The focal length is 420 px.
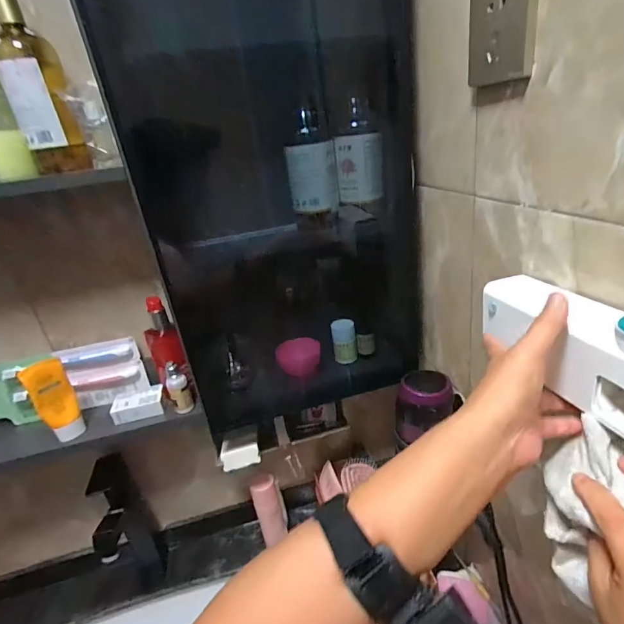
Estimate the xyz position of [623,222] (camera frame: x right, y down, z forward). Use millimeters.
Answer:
(241, -68, 312)

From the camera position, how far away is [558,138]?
35.8 cm

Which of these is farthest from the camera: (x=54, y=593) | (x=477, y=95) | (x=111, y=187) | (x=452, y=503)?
(x=54, y=593)

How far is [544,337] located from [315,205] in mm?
394

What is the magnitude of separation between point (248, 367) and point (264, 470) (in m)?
0.284

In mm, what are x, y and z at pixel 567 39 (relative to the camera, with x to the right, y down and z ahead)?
(204, -216, 332)

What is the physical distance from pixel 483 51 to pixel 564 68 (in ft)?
0.336

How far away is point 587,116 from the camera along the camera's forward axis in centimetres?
32.6

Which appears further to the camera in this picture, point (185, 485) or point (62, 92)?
point (185, 485)

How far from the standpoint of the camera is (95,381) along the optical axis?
69.2 cm

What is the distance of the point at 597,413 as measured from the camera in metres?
0.303

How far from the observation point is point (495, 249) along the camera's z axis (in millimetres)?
477

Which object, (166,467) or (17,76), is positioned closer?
(17,76)

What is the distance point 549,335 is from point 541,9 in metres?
0.276

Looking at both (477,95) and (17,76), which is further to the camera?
(17,76)

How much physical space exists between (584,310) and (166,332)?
1.807 ft

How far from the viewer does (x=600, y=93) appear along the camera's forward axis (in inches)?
12.27

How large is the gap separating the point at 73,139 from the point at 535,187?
1.761ft

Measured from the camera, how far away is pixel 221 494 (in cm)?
84.4

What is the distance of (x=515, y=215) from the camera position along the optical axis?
0.431 metres

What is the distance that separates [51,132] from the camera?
20.87 inches

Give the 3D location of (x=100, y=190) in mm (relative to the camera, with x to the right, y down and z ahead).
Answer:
(-307, -175, 640)

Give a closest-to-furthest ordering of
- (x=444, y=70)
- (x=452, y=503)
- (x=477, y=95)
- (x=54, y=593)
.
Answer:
(x=452, y=503), (x=477, y=95), (x=444, y=70), (x=54, y=593)
